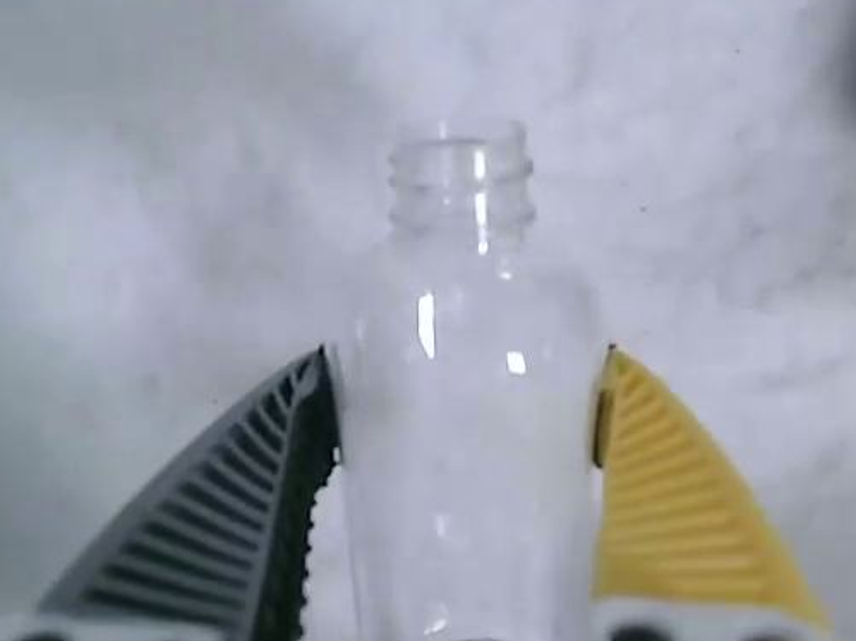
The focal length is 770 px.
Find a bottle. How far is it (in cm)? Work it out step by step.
Location: (470, 353)
Edge pixels: (338, 394), (590, 394)
Size in pixels = 590 - 338 = 252 px
True size ≈ 4.0 cm
Distance = focal length × true size / size in pixels = 770 × 4.0 / 252 = 12.2 cm
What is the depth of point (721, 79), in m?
0.17
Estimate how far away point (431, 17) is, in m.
0.16
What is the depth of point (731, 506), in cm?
9.4
